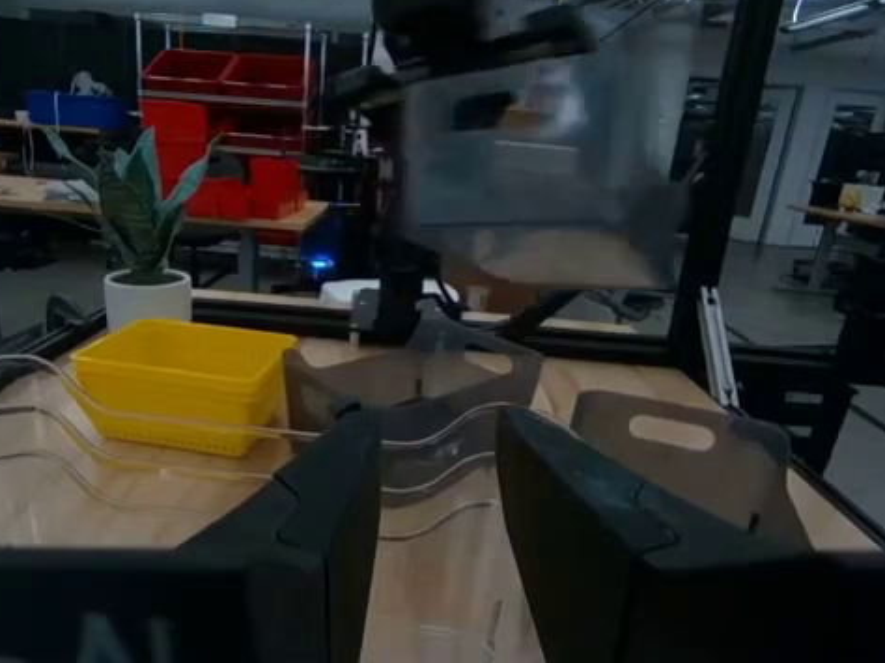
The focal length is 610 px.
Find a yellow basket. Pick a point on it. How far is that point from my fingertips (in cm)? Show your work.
Where the fingertips would meet: pixel (451, 439), depth ≈ 11.0 cm
Yellow basket: pixel (172, 389), depth ≈ 47.0 cm
Forward = object depth - fingertip depth = 47.0 - 11.0 = 36.0 cm
Right of the fingertips ≈ -18.3 cm
Down from the fingertips ≈ 2.5 cm
Distance = sqrt(forward^2 + right^2 + down^2) = sqrt(36.0^2 + (-18.3)^2 + 2.5^2) = 40.5 cm
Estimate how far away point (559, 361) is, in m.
0.786
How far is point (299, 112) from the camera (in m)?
3.035
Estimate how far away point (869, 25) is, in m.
4.359
